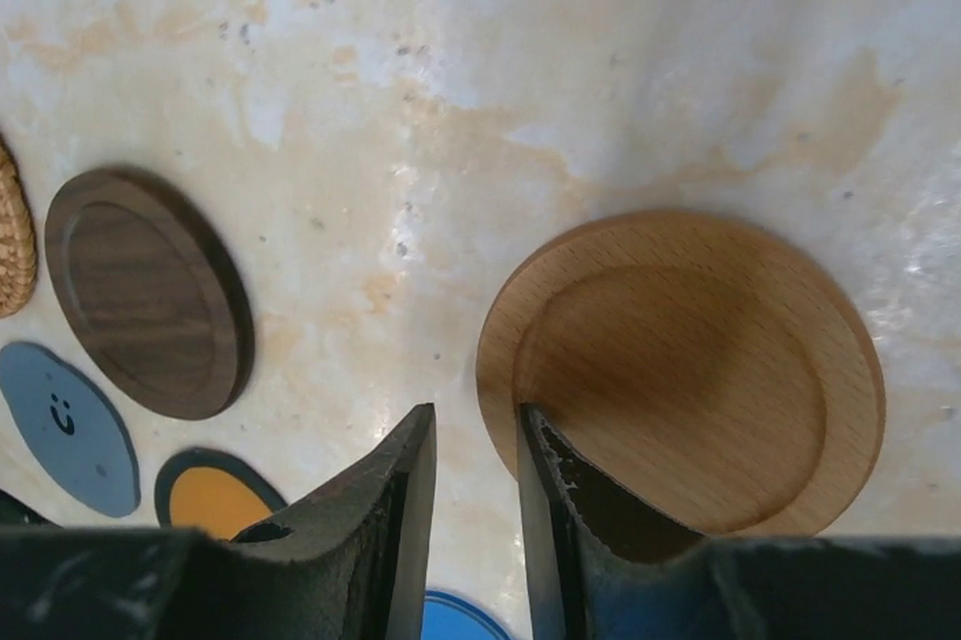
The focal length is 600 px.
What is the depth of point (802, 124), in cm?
10.8
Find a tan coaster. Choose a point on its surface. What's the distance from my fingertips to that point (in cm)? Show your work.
Where the fingertips would meet: at (476, 415), depth ~ 14.9 cm
Tan coaster: at (675, 332), depth ~ 12.9 cm
Ahead = object depth - fingertip depth = 12.9 - 14.9 = -2.0 cm
Right of the fingertips ~ 4.4 cm
Down from the fingertips ~ -2.1 cm
Total distance = sqrt(ahead**2 + right**2 + down**2) = sqrt((-2.0)**2 + 4.4**2 + (-2.1)**2) = 5.3 cm
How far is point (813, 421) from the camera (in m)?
0.123
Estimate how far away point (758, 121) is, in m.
0.111
